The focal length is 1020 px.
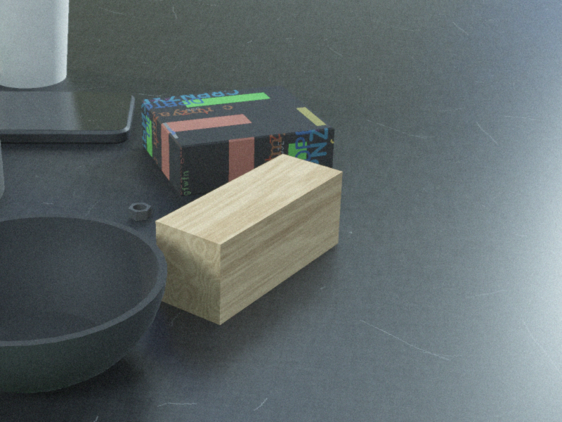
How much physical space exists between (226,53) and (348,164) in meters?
0.21

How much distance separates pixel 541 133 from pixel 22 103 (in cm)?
31.2

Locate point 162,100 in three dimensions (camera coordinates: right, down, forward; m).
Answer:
(-0.065, -0.061, 0.566)

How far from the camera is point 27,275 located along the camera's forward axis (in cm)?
41.2

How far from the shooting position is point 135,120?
2.013ft

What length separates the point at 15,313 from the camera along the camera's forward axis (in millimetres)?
405

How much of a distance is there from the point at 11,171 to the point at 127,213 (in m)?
0.08

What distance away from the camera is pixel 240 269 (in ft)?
1.35

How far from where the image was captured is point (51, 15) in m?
0.64

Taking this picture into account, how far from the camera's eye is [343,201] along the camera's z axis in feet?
1.71

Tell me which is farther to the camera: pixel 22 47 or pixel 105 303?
pixel 22 47

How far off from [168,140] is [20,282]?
0.14 m

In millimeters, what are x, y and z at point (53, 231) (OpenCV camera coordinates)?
(-92, 8, 414)

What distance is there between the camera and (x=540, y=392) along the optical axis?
1.234ft

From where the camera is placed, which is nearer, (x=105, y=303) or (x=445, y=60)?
(x=105, y=303)

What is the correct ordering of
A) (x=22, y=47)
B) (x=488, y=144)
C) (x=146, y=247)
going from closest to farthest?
(x=146, y=247)
(x=488, y=144)
(x=22, y=47)

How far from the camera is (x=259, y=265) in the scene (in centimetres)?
42.4
